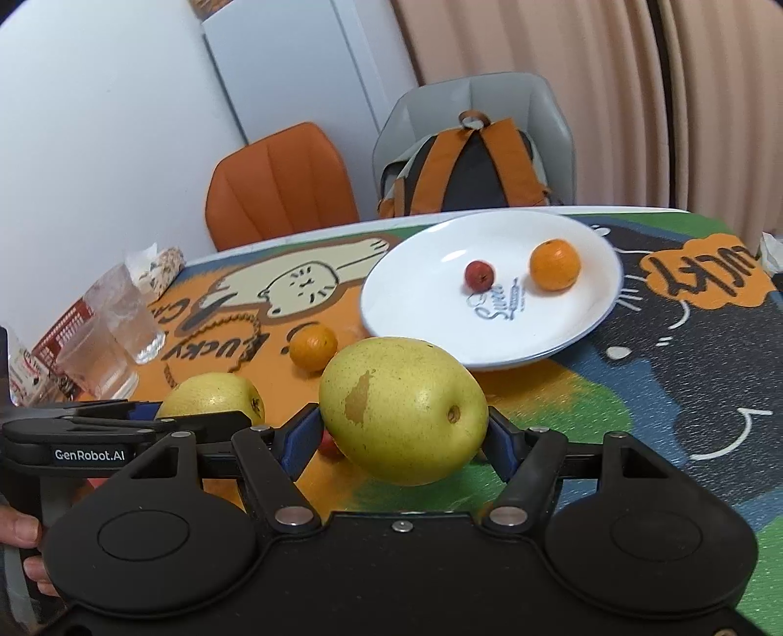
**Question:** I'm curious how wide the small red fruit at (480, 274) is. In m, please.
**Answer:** 0.027 metres

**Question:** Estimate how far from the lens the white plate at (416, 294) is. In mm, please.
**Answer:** 327 millimetres

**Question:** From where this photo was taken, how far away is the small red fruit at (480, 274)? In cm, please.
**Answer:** 30.1 centimetres

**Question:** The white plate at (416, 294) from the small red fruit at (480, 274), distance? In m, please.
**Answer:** 0.061 metres

